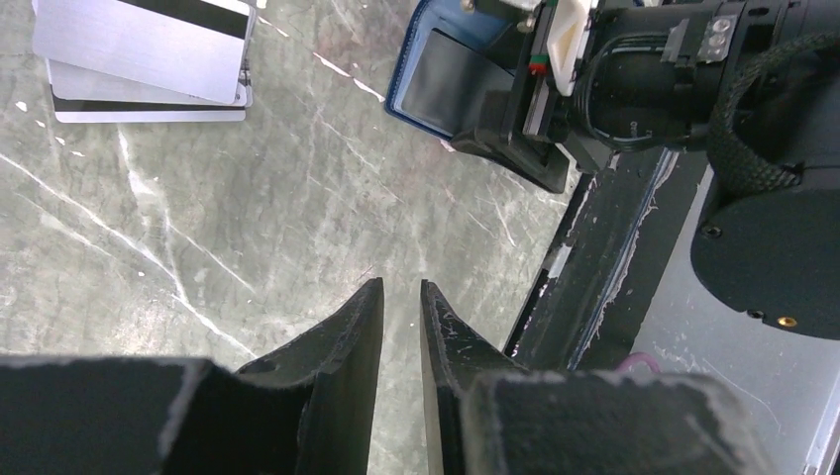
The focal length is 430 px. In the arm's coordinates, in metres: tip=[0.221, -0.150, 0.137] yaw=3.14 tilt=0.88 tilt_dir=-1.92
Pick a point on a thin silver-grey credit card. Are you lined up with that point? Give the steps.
Thin silver-grey credit card: at (164, 44)
Going straight down, the gripper lands at: (331, 252)
Error right in the image: about -0.086 m
Error up in the image: about 0.110 m
Image right, in the arm's axes = (cos(yaw), sin(yaw)) = (cos(3.14), sin(3.14)) = (-1.000, 0.002)
Image up, in the arm's axes = (-sin(yaw), cos(yaw)) = (-0.002, -1.000)
Move = error right * image right + error up * image up = -0.086 * (-1.000, 0.002) + 0.110 * (-0.002, -1.000) = (0.086, -0.110) m
New position = tip + move = (0.221, -0.150) + (0.086, -0.110) = (0.307, -0.260) m
Distance to move = sqrt(0.086^2 + (-0.110)^2) = 0.140 m
Lined up (within 0.02 m)? 0.140 >= 0.02, so no
